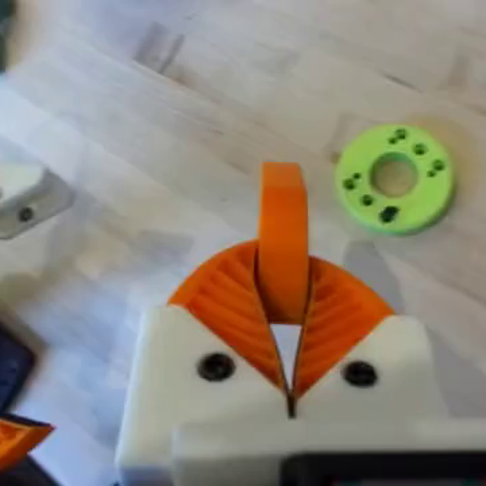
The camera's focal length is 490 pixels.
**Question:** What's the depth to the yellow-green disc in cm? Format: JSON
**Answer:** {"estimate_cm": 37.6}

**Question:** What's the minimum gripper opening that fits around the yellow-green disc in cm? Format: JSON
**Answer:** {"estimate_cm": 9.0}

